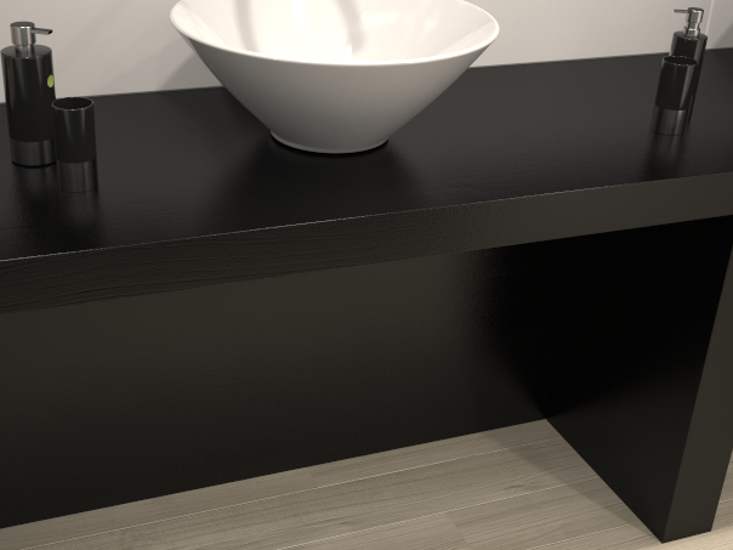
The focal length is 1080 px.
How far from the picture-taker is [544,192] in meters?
1.75

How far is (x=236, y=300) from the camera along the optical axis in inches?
85.3

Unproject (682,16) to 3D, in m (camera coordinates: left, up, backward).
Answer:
(-0.73, 0.60, -2.51)

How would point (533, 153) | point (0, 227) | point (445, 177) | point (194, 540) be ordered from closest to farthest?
point (0, 227)
point (445, 177)
point (533, 153)
point (194, 540)

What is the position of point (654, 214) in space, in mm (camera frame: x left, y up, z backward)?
(-490, 103, -1852)

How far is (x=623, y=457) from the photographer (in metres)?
2.38

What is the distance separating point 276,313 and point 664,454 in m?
0.85

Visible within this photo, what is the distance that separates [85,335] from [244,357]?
1.12ft

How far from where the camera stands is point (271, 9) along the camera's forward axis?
79.9 inches

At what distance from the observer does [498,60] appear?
2.37 metres

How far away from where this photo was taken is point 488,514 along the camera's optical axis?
7.66 ft

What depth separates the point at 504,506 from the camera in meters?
2.36

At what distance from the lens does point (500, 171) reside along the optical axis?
1.82m

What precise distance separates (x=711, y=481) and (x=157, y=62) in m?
1.41

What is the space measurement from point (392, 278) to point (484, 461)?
1.70 ft

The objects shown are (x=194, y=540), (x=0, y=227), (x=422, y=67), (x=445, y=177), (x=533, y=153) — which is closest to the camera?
(x=0, y=227)

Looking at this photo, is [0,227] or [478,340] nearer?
[0,227]

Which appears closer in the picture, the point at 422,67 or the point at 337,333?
the point at 422,67

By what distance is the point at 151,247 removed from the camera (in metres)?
1.51

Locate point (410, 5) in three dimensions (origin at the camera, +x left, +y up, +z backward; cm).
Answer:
(-8, 51, -204)

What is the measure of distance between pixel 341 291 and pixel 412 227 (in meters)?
0.61

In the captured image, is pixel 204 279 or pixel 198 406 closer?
pixel 204 279

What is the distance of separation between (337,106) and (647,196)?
551 millimetres
